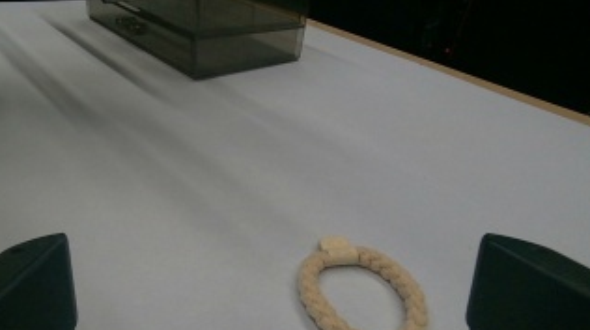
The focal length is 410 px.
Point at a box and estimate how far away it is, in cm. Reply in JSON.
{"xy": [215, 36], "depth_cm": 35.2}
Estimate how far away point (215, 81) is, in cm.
36.6
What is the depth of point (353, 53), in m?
0.478
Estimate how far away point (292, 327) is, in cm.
16.0
